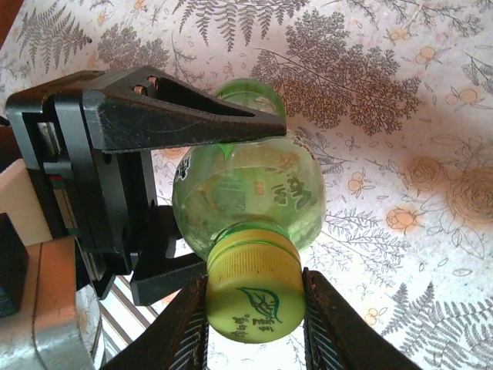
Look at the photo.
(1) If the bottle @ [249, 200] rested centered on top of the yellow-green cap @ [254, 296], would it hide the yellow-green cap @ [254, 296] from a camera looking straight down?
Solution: yes
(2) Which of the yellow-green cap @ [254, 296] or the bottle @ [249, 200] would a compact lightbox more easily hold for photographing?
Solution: the yellow-green cap
